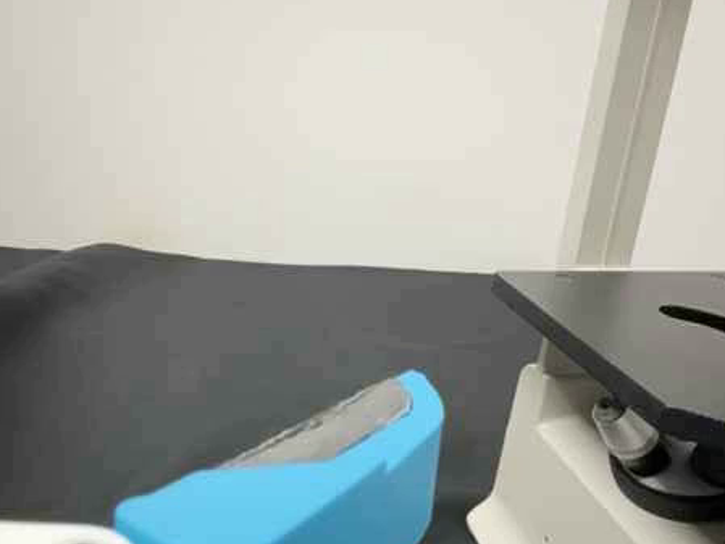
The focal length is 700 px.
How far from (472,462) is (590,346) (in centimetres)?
32.1

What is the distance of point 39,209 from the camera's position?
48.74 inches

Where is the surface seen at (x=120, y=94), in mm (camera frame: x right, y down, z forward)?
(-403, -295, 1174)

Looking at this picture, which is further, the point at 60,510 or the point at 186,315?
the point at 186,315

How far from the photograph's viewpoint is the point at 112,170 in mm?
1214

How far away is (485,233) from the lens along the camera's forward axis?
1.24 meters

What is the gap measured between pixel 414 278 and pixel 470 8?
0.43 meters

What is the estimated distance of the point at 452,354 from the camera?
888 mm

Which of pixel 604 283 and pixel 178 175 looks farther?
pixel 178 175

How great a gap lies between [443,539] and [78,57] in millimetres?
994

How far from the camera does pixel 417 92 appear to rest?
3.823ft

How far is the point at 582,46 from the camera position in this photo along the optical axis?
1.14 m

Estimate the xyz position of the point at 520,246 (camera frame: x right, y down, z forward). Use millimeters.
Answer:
(276, -44, 1241)

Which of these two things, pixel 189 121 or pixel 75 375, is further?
pixel 189 121

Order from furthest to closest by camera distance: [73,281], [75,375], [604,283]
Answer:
1. [73,281]
2. [75,375]
3. [604,283]

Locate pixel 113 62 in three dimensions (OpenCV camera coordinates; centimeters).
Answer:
(-40.7, -34.3, 115.9)

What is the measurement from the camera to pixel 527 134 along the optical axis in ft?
3.88

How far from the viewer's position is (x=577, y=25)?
1.13 m

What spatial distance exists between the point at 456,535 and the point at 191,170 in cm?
86.9

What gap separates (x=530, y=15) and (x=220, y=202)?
1.932 ft

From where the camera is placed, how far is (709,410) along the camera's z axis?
0.28 metres

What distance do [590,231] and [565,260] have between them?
0.088ft

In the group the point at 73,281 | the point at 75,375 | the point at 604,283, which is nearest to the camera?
the point at 604,283
